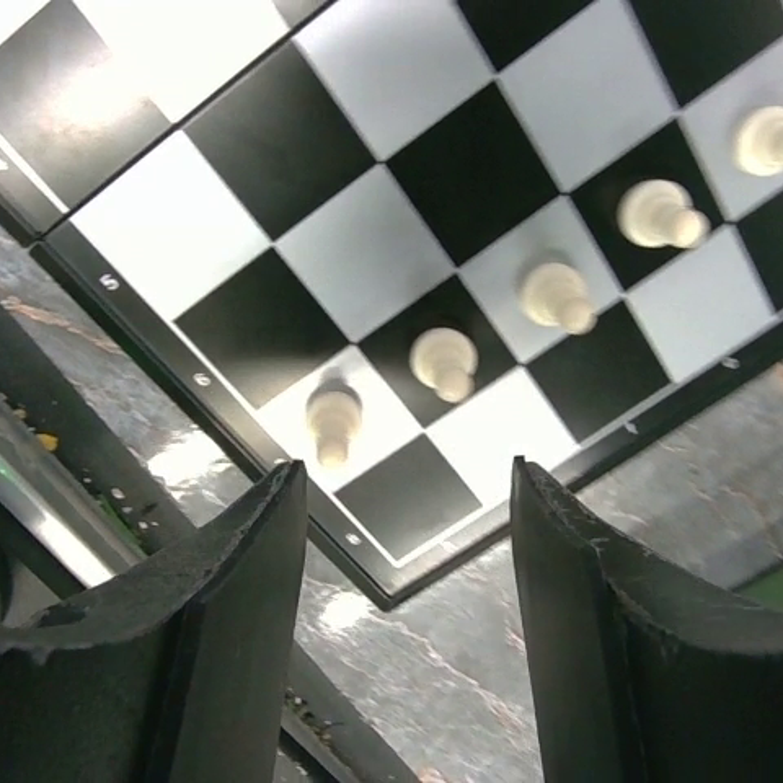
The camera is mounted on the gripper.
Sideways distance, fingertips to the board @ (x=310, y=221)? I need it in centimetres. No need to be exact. Close to 2 cm to the left.
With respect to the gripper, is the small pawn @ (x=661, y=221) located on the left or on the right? Going by the photo, right.
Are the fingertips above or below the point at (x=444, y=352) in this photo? The fingertips appear below the point at (x=444, y=352) in the photo.
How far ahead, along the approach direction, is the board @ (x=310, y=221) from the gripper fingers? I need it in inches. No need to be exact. That'd be 2 in.
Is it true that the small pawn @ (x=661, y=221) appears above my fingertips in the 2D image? Yes.
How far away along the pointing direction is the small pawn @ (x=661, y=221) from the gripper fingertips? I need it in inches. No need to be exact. That'd be 2 in.
